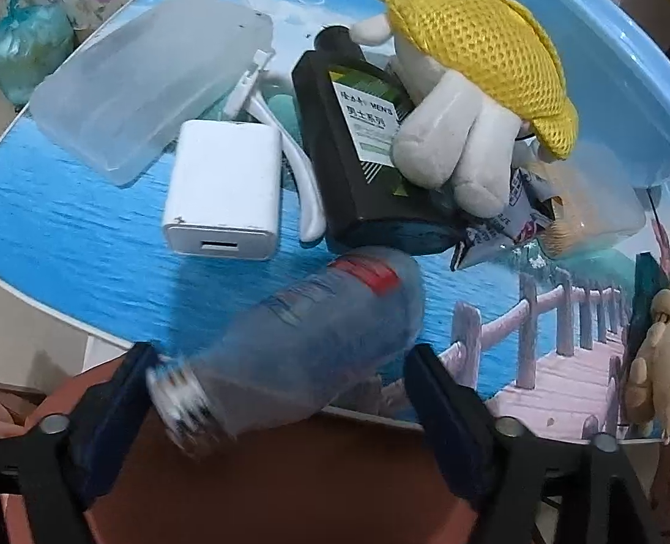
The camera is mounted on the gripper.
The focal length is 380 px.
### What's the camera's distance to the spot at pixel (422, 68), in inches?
The camera is 5.0 inches from the spot at pixel (422, 68).

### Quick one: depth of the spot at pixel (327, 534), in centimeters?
I'd say 10.9 centimeters.

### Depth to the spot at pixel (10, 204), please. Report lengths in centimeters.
That's 11.6 centimeters.

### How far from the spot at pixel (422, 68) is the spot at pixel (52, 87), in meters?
The distance is about 0.152 meters.

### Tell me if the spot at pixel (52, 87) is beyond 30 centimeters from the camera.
no

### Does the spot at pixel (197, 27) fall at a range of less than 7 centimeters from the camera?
no

